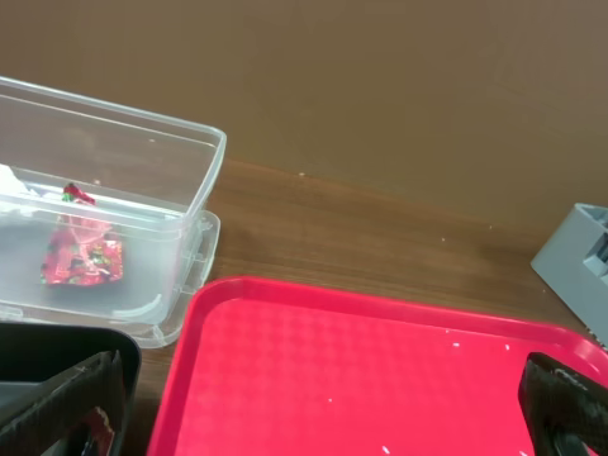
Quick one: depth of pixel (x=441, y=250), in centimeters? 52.1
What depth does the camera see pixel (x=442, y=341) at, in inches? 14.5
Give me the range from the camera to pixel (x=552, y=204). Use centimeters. 65.2
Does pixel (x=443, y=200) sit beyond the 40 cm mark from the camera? yes
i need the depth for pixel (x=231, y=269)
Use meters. 0.387
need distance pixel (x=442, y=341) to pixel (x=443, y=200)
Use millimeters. 329
